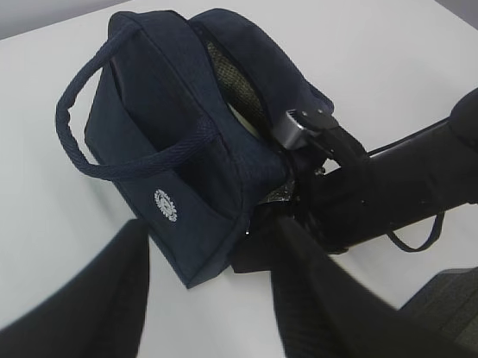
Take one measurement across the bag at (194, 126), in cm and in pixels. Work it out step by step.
Physical size ≈ 16.3 cm
Edge pixels: (109, 36), (263, 199)
Size in the image = √((263 - 109)² + (199 - 36)²) = 224 px
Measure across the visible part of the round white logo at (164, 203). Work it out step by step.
Physical size ≈ 3.0 cm
Edge pixels: (155, 190), (176, 220)
Size in the image = √((176 - 155)² + (220 - 190)²) = 37 px
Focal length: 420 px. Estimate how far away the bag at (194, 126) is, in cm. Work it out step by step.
Depth = focal length × physical size / size in the image = 420 × 16.3 / 224 = 30.6 cm
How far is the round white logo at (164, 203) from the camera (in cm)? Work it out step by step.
Depth = focal length × physical size / size in the image = 420 × 3.0 / 37 = 34.1 cm
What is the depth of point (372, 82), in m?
0.627
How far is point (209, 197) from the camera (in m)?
0.305
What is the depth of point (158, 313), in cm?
40.1
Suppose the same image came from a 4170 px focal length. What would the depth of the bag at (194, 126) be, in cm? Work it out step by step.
Depth = focal length × physical size / size in the image = 4170 × 16.3 / 224 = 303.4 cm
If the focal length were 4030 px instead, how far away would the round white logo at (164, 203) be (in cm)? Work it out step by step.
Depth = focal length × physical size / size in the image = 4030 × 3.0 / 37 = 326.8 cm
